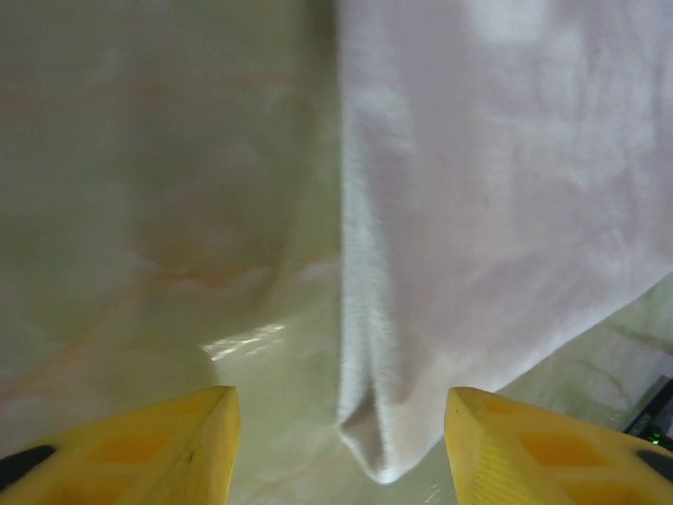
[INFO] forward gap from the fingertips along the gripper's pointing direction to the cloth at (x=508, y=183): 6.2 centimeters.
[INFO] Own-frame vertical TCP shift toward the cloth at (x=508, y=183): Up.
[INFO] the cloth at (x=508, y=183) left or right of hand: Right.
